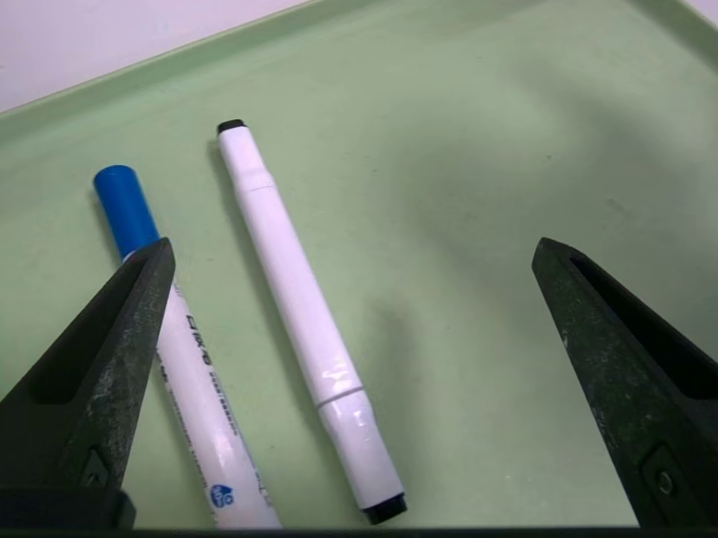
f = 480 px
Measure the straight-line distance from the surface at (x=612, y=133) to the blue-capped marker seen at (x=188, y=351).
(1) 8.1 inches (2) 15.2 inches

(1) 8.1 inches

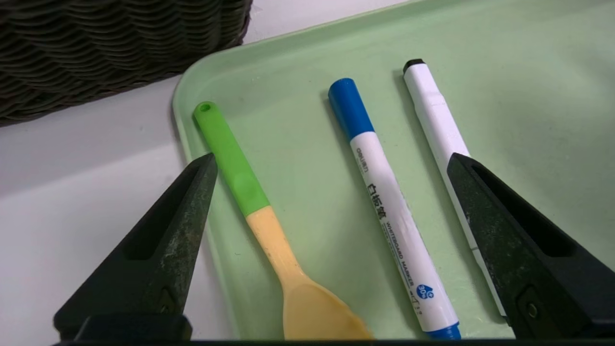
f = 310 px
Measure the straight-line distance from the spoon seen at (x=240, y=178) to the surface at (x=68, y=179).
(1) 7.0 inches (2) 4.1 inches

(2) 4.1 inches

